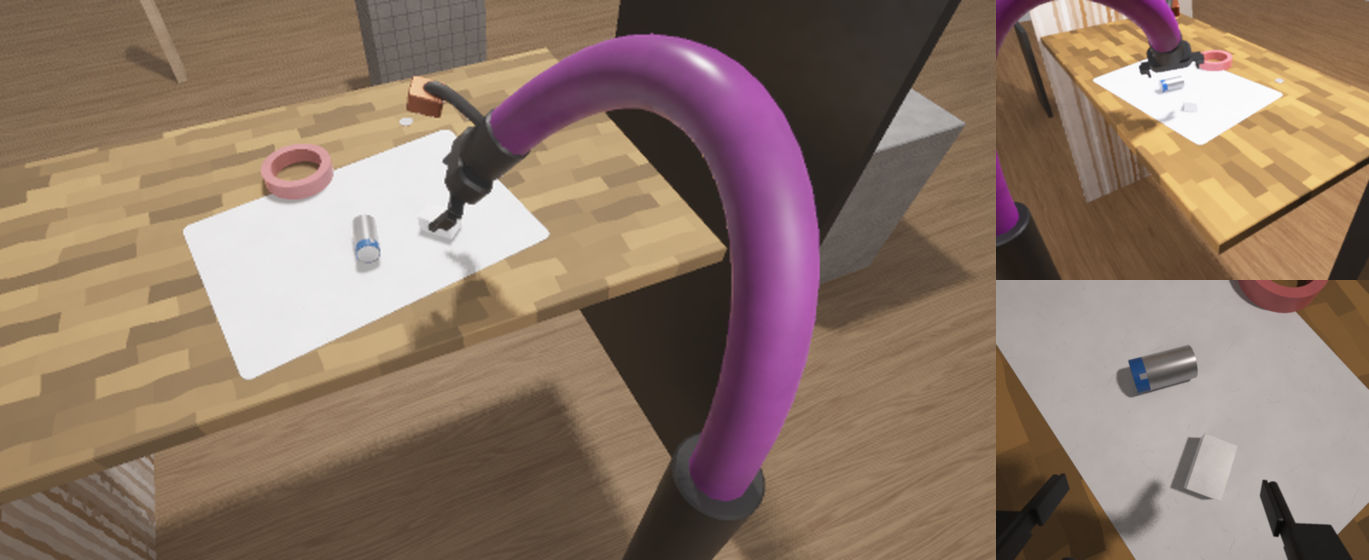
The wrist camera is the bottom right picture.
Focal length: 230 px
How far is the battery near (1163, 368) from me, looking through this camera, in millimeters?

208

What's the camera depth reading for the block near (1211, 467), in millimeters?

196

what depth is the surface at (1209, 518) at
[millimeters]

210

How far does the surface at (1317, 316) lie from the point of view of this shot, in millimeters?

276

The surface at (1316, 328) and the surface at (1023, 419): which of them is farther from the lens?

surface at (1316, 328)

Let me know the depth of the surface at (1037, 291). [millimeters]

252

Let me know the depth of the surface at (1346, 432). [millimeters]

241

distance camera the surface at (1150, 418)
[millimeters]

228

